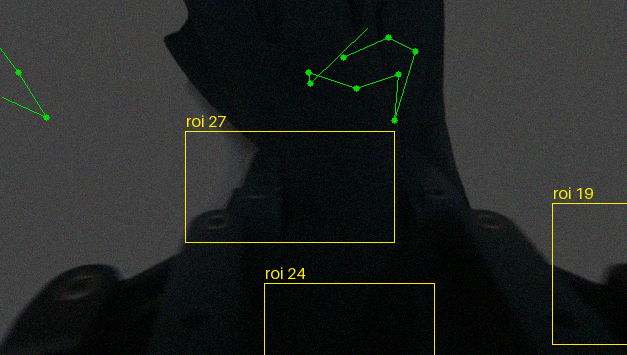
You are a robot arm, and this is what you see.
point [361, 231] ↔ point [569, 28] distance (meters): 0.160
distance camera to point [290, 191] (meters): 0.093
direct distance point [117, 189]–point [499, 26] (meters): 0.180
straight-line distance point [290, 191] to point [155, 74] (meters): 0.069
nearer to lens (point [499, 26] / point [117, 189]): point [117, 189]
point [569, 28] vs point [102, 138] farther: point [569, 28]
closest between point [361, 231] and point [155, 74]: point [361, 231]
